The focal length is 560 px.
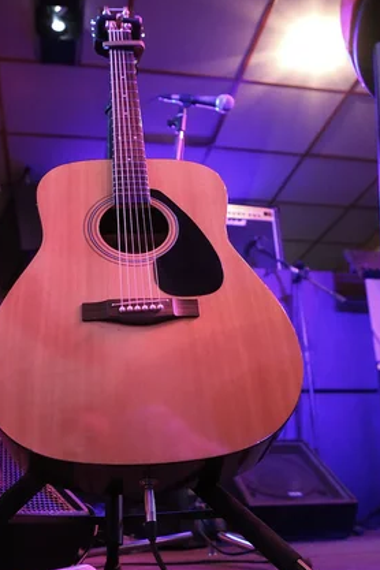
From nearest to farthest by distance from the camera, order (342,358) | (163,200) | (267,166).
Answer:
(163,200), (342,358), (267,166)

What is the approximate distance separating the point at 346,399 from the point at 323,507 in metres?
1.05

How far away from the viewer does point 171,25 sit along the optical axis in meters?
2.82

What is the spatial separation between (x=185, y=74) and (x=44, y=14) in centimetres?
82

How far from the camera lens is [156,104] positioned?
10.8 ft

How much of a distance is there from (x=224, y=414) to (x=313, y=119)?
3158 mm

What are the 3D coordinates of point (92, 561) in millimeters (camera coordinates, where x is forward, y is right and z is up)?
(1446, -264, -747)

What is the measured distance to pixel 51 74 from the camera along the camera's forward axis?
3030mm

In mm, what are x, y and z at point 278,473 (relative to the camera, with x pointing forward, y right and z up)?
(2395, 385, -825)

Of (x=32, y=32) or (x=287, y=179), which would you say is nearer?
(x=32, y=32)

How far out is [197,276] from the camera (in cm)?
84

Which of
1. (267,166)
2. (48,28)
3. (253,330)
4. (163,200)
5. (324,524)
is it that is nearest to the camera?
(253,330)

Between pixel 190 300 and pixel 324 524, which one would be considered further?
pixel 324 524

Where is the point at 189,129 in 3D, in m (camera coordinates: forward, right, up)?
(3.55, -0.01, 0.97)

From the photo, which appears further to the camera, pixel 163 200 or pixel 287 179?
pixel 287 179

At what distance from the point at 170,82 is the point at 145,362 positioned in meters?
2.75

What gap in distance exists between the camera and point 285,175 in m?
4.11

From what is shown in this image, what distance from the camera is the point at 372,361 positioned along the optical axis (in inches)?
130

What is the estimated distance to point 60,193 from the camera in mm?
945

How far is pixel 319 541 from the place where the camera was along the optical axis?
2166 millimetres

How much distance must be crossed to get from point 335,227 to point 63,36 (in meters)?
2.84

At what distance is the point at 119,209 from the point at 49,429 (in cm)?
41

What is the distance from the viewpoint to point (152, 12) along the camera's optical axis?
2754 millimetres
